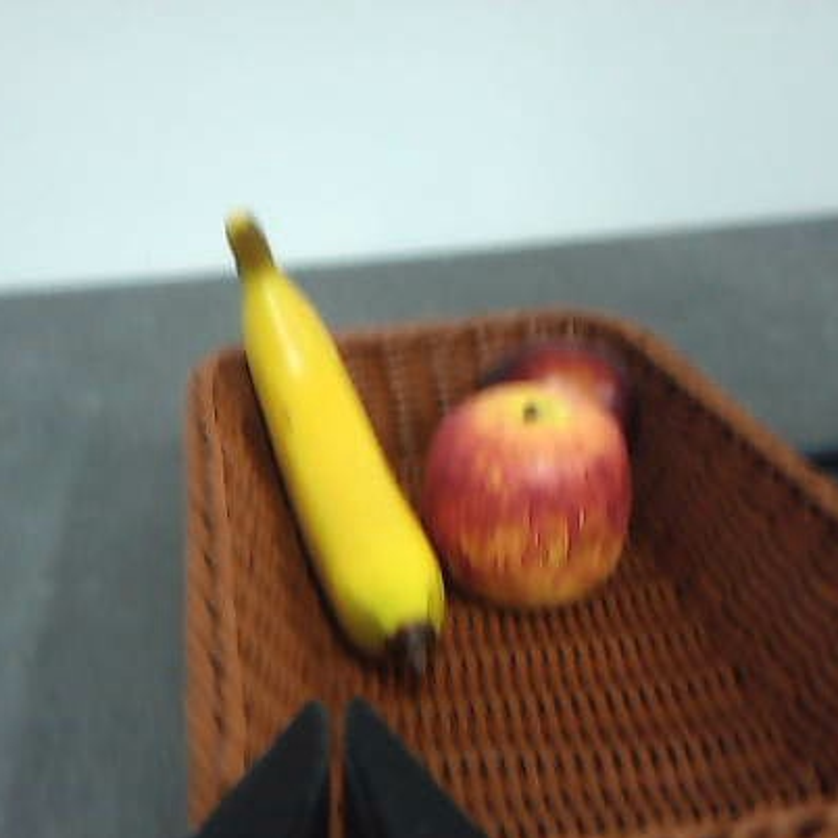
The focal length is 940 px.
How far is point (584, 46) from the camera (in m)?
0.662
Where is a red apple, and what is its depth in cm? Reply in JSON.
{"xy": [526, 480], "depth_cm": 29.4}
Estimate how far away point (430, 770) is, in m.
0.271
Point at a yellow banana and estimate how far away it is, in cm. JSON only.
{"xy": [374, 557], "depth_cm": 28.8}
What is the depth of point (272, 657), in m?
0.271
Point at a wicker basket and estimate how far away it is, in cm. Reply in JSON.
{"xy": [745, 730], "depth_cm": 27.8}
